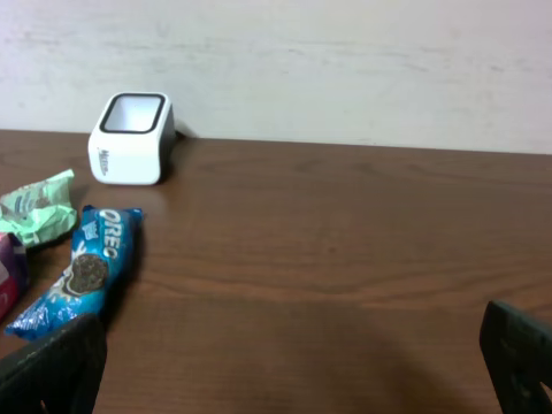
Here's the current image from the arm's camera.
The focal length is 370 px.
### If a hook dragged the blue Oreo pack horizontally until it lined up with the picture's centre, would it move left or right?
a. left b. right
b

### Sliding the camera sideways to get the blue Oreo pack out of the shot quickest, which way should it move, left or right?
a. left b. right
b

